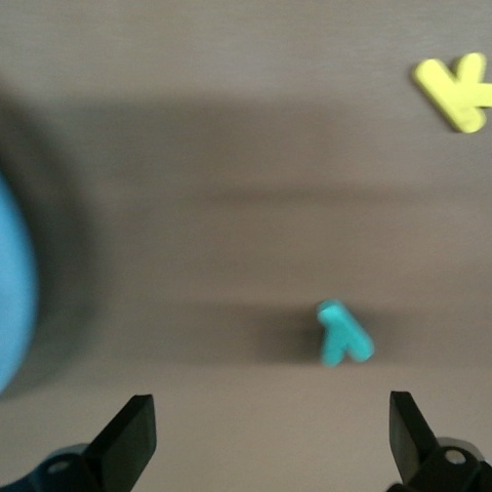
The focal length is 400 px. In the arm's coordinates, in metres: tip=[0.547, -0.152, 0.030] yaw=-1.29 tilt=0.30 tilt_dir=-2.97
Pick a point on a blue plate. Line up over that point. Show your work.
Blue plate: pixel (3, 287)
Spot straight below the gripper: (281, 345)
Offset right in the picture ≈ -0.126 m
Offset up in the picture ≈ 0.037 m
Picture right, in the arm's axes = (cos(yaw), sin(yaw)) = (cos(-1.29), sin(-1.29)) = (0.277, -0.961)
Picture up, in the arm's axes = (-sin(yaw), cos(yaw)) = (0.961, 0.277)
Move = offset right × picture right + offset up × picture up = -0.126 × (0.277, -0.961) + 0.037 × (0.961, 0.277) = (0.001, 0.131) m
Goal = tip + move = (0.547, -0.152) + (0.001, 0.131) = (0.548, -0.021) m
Distance to move = √(0.001² + 0.131²) = 0.131 m
Lined up before moving (within 0.02 m)? 0.131 ≥ 0.02, so no
